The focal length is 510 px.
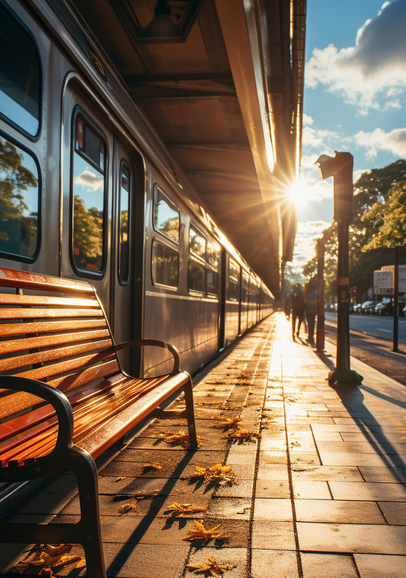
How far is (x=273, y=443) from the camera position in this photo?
3.85 meters

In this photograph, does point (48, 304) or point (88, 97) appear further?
point (88, 97)

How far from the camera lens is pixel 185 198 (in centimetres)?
685

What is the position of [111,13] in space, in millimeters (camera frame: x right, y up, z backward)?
(-835, 2495, -4720)

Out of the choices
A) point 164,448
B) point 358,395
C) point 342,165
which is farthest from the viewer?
point 342,165

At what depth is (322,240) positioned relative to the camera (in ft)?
37.9

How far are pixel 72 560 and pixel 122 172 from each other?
3179 millimetres

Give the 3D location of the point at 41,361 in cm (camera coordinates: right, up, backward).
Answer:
(-78, -35, -241)

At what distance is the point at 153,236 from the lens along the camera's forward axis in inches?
200

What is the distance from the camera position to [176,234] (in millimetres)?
6398

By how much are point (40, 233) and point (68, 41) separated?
110 cm

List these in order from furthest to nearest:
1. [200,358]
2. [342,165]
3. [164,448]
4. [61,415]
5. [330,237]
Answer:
[330,237] > [200,358] > [342,165] > [164,448] > [61,415]

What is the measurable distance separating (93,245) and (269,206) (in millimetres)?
8357

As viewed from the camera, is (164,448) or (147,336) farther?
(147,336)

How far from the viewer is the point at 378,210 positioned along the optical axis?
30.3 m

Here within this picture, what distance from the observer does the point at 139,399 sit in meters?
2.72

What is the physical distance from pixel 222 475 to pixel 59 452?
5.49 feet

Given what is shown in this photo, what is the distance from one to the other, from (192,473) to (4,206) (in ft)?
6.24

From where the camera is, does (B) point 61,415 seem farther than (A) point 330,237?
No

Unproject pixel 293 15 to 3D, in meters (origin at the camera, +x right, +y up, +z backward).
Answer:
(0.85, 2.60, -5.05)

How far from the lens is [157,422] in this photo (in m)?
4.62

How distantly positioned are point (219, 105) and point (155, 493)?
192 inches

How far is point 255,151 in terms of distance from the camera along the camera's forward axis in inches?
276
